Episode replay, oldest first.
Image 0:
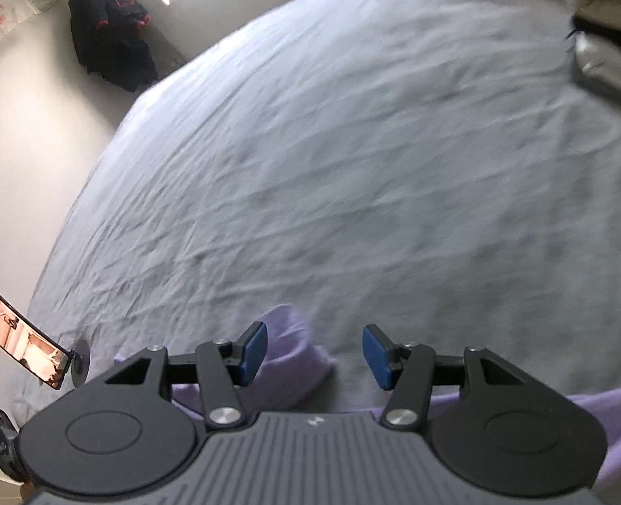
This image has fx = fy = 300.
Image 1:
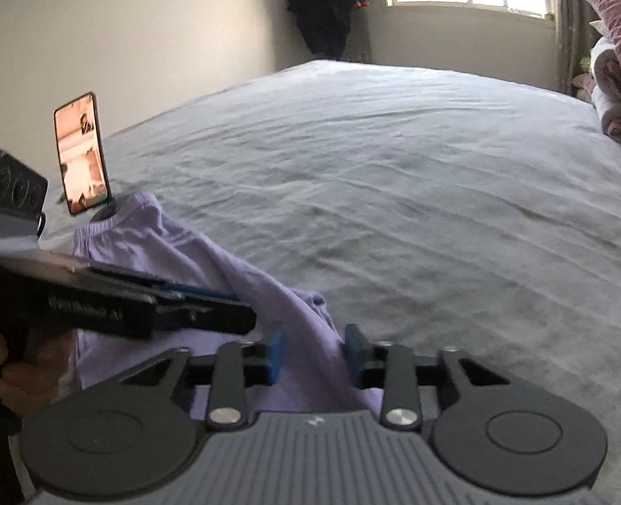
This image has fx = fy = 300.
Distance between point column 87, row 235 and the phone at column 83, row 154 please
Approximately 0.132 meters
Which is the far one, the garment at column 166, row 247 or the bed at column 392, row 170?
The bed
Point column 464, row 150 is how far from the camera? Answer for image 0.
Approximately 0.206 meters
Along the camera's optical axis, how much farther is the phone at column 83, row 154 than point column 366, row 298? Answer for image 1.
Approximately 0.111 meters
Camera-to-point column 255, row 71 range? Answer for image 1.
Approximately 1.927 meters
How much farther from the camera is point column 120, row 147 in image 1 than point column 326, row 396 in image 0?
0.548 meters
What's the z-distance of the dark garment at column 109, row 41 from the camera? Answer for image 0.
Approximately 1.415 meters
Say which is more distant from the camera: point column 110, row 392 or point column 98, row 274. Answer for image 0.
Point column 98, row 274
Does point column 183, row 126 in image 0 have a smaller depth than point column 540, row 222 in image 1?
No
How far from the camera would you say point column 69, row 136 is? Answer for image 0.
Approximately 1.457 meters
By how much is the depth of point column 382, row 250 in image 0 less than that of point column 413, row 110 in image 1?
0.338 meters
